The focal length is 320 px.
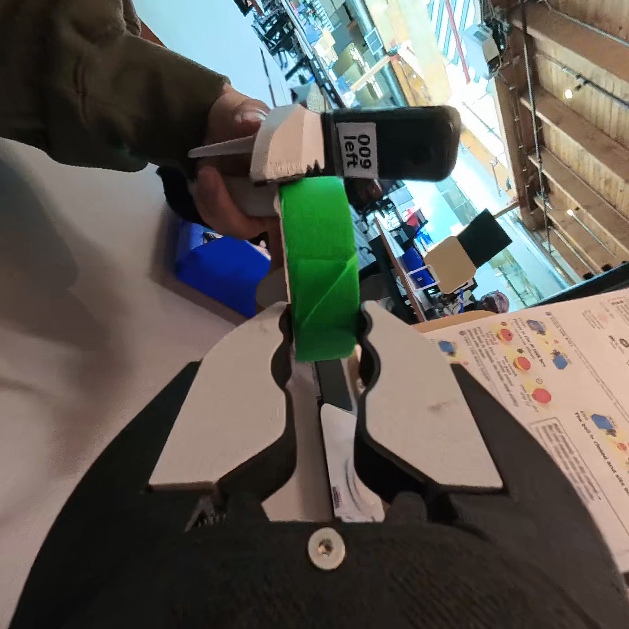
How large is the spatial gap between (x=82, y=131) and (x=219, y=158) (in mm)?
84

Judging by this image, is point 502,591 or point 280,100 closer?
point 502,591

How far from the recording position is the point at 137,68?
200 mm

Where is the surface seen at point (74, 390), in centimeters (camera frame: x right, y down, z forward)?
(-17.2, 5.6, 23.6)

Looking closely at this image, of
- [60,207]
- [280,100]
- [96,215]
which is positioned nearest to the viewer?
[60,207]

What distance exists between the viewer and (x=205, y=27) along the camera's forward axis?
0.848m

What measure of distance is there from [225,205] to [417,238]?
196.41 inches

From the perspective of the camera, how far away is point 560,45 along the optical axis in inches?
145.33

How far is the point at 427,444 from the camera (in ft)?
0.225

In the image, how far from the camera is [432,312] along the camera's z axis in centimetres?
195.3

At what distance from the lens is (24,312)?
0.773ft

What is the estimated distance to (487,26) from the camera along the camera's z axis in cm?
425.9

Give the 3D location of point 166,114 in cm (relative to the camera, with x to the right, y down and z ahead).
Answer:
(-9.4, -12.7, 21.4)

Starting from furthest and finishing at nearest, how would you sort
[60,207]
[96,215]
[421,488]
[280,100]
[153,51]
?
1. [280,100]
2. [96,215]
3. [60,207]
4. [153,51]
5. [421,488]

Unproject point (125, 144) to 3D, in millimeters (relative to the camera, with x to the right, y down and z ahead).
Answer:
(-122, -109, 217)

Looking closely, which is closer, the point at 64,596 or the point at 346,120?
the point at 64,596

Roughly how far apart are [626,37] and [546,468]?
5224mm

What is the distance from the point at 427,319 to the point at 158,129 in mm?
1887

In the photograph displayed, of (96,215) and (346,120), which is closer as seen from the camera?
(346,120)

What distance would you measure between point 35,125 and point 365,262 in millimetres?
4709

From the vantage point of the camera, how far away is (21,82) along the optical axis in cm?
18.5

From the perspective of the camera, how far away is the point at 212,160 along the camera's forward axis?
7.84 inches

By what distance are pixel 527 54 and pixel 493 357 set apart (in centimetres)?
595.8
